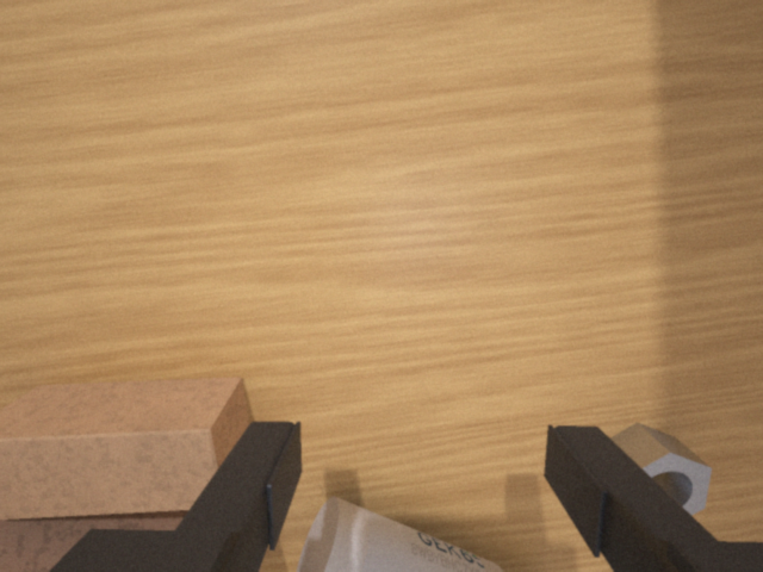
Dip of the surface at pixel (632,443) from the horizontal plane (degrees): 90°
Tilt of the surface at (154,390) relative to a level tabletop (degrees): 90°
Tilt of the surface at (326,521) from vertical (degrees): 0°
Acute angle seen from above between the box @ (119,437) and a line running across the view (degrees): 1°
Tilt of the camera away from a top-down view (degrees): 17°
